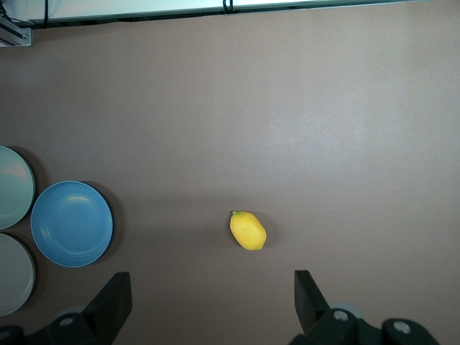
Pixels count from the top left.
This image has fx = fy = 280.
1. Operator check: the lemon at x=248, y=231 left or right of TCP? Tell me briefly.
Right for the lemon at x=248, y=231.
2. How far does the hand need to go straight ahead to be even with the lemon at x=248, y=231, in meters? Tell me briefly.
Around 0.374 m forward.
